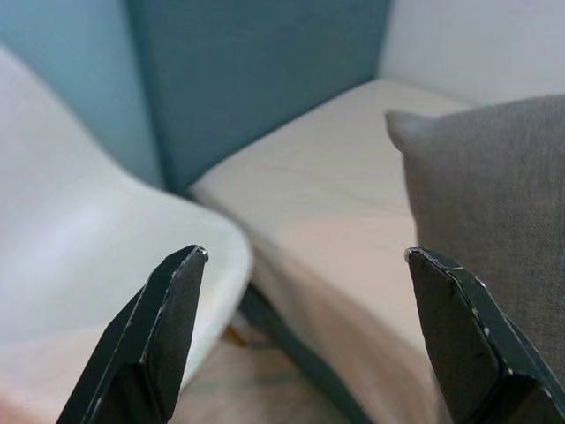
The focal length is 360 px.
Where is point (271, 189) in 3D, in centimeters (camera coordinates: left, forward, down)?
(3.2, 80.3, -4.6)

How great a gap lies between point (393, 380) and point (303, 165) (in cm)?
49.2

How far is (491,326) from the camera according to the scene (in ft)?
0.239

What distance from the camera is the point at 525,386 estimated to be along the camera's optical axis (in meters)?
0.064

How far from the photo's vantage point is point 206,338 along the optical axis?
495 mm

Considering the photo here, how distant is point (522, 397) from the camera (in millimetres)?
65

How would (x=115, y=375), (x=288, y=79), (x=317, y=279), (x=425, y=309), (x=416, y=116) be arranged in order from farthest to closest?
(x=288, y=79) > (x=317, y=279) > (x=416, y=116) > (x=425, y=309) > (x=115, y=375)

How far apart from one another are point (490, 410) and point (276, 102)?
0.878m

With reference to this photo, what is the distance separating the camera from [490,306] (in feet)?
0.256

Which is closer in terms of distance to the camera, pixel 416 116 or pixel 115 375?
pixel 115 375

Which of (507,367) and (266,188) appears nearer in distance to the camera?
(507,367)

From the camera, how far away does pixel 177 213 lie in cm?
73.0

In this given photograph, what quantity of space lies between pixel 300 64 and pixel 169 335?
0.893 m

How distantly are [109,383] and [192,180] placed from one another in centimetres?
82.9

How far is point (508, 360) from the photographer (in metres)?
0.066

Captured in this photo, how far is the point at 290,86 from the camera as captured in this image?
0.892 m

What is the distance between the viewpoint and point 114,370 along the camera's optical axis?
64 mm

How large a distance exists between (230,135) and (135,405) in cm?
82.5

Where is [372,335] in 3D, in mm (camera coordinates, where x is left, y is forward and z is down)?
(-130, 542, 188)

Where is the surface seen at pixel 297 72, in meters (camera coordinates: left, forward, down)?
(-0.027, 0.888, -0.339)

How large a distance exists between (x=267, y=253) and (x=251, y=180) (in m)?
0.196

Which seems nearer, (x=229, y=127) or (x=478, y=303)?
(x=478, y=303)

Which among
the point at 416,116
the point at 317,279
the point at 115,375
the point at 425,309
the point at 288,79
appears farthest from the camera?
the point at 288,79
